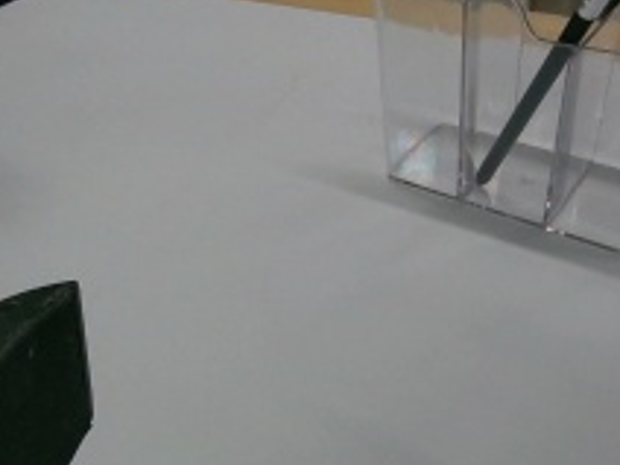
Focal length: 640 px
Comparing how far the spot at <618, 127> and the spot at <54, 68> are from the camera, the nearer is the spot at <618, 127>.
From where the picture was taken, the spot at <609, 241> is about 26.2 cm away.
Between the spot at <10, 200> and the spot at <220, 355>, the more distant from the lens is the spot at <10, 200>.
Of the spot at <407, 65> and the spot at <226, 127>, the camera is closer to the spot at <407, 65>.
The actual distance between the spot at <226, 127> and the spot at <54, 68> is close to 18.3 cm.
